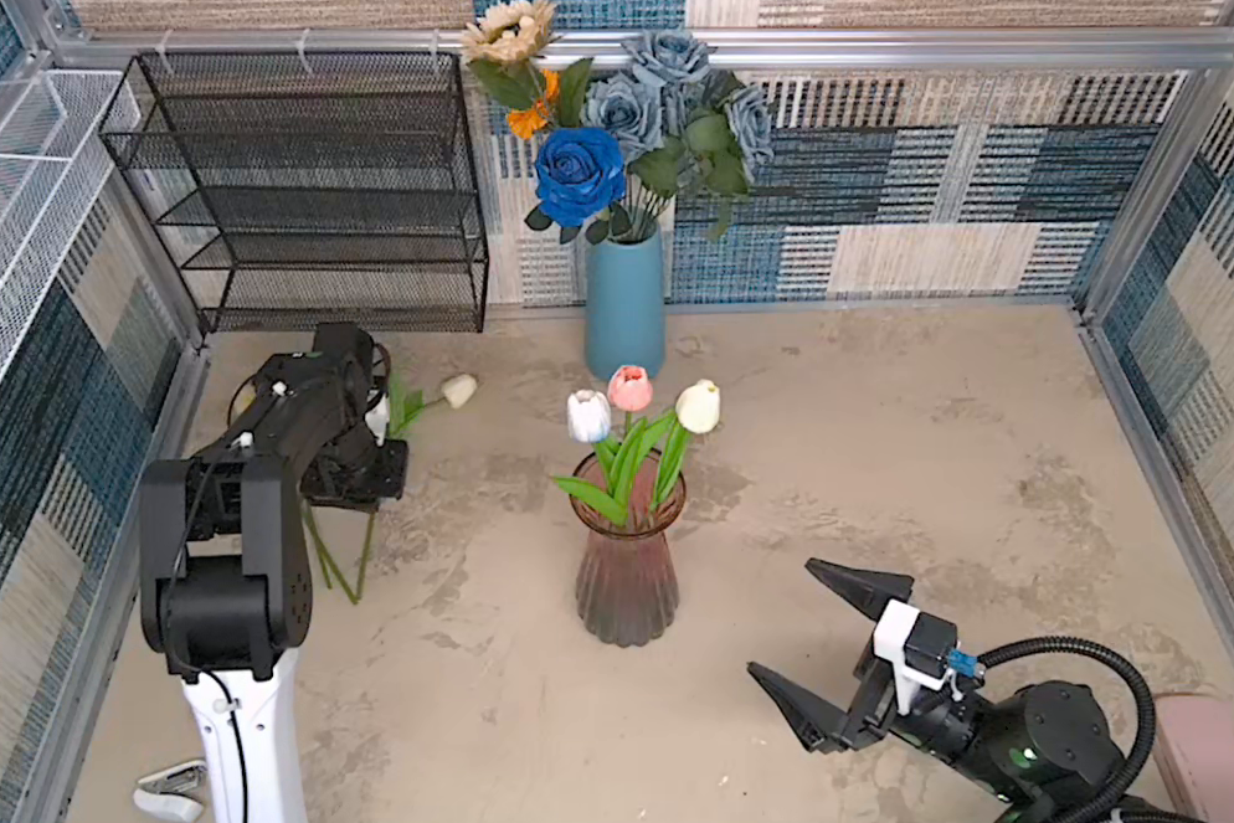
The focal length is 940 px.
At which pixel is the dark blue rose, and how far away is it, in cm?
(582, 171), 71.7 cm
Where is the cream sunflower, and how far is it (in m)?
(508, 34), 0.869 m
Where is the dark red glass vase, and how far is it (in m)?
(627, 597), 0.870 m
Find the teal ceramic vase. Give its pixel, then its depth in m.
(626, 298), 1.068 m
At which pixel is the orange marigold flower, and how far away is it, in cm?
(525, 123), 96.0 cm
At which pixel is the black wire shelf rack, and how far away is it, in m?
(289, 193), 1.128 m
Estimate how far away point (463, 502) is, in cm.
105.2
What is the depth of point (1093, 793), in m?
0.592
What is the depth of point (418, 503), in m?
1.049
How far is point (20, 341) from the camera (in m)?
0.744
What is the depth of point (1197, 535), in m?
1.080
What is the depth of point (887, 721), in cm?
66.2
